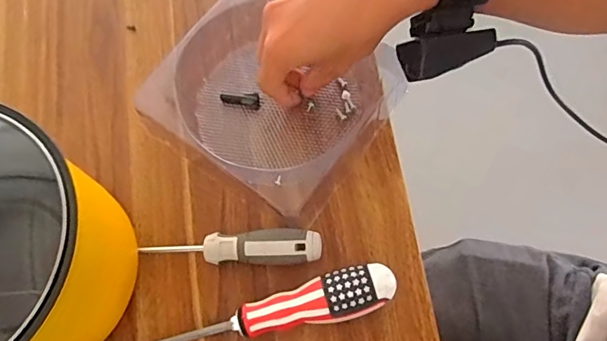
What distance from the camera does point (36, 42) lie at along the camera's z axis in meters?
0.46

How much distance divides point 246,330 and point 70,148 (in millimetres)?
221

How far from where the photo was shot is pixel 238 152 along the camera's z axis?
1.321ft

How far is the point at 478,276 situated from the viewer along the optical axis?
515 mm

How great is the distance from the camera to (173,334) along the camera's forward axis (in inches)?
14.00

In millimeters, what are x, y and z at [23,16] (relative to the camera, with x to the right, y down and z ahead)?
(-262, -144, 467)

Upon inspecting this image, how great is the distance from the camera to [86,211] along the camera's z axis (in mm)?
359

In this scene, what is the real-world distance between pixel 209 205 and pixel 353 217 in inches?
4.61

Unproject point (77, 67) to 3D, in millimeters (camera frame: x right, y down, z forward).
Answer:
(-205, -93, 448)

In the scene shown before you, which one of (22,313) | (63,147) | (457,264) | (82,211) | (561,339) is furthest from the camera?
(457,264)

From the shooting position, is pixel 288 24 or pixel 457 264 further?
pixel 457 264

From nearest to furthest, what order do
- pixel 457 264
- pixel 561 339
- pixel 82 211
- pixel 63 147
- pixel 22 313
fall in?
1. pixel 22 313
2. pixel 82 211
3. pixel 63 147
4. pixel 561 339
5. pixel 457 264

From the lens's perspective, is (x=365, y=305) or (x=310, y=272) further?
(x=310, y=272)

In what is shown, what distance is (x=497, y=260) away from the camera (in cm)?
52.3

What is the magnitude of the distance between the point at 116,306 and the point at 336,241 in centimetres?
17.0

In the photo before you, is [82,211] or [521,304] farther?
[521,304]

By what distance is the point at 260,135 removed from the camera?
16.12 inches

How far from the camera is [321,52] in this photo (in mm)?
335

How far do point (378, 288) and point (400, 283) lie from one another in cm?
4.0

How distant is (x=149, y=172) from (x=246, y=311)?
5.84 inches

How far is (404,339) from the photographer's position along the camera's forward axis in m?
0.35

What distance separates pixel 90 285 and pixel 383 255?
215mm

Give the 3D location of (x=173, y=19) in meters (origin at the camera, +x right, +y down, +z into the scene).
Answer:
(-0.121, -0.141, 0.458)
